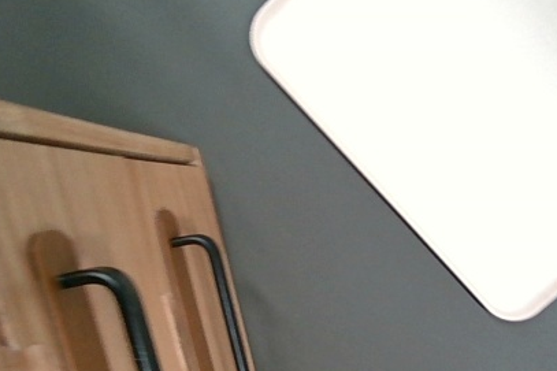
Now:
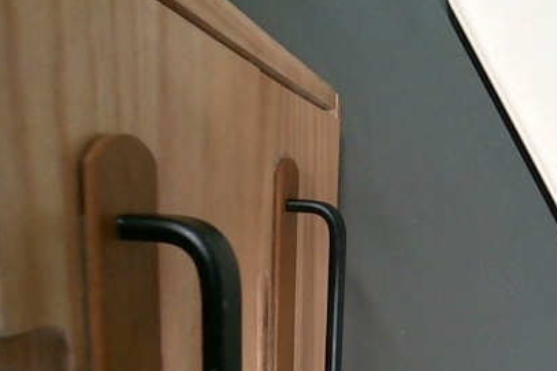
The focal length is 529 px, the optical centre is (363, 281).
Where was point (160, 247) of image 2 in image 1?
[86, 287]
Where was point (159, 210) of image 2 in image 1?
[80, 267]
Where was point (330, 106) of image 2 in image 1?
[191, 159]
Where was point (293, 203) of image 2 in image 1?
[176, 240]
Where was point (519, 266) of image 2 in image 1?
[368, 242]
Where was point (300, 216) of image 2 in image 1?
[186, 249]
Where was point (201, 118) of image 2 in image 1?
[92, 204]
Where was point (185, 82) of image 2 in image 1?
[75, 186]
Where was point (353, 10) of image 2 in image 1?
[190, 81]
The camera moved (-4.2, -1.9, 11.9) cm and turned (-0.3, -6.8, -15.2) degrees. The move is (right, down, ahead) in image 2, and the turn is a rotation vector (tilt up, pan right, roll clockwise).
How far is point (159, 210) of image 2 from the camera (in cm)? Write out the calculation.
In image 1: (80, 267)
Lens distortion: small
Without the rotation = (80, 267) rotated by (0.3, 6.8, 15.2) degrees = (168, 203)
Disparity in x = 168 − 159 = 9 px, too small to triangulate
Estimated depth ≈ 16.5 cm
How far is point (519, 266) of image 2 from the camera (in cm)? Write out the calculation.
In image 1: (368, 242)
Lens distortion: small
Without the rotation = (368, 242) rotated by (0.3, 6.8, 15.2) degrees = (441, 250)
Disparity in x = 441 − 519 = -78 px
Pixels from centre = 441 − 363 = 78 px
Depth = (focal length × move right − pixels from centre × move ahead) ÷ disparity = (529 × (-4.2) − 78 × 11.9) ÷ (-78) = (-2221.8 − 928.2) ÷ (-78) = -3150 ÷ (-78) = 40.4 cm
